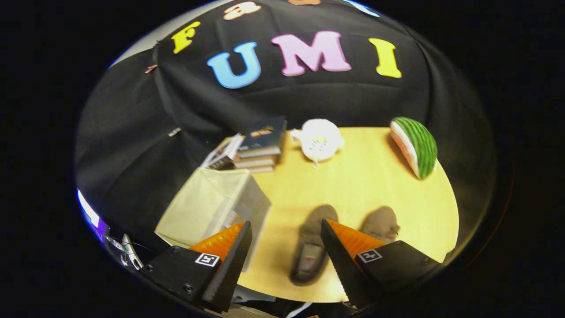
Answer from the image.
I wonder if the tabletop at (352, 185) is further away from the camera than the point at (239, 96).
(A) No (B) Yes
A
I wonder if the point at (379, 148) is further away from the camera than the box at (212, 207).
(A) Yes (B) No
A
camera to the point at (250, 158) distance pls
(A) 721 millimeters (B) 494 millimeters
B
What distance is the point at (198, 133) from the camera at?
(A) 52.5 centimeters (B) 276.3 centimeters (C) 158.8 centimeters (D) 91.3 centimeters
D
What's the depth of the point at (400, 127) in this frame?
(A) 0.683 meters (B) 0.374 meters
B
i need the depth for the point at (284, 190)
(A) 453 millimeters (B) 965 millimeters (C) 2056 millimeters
A
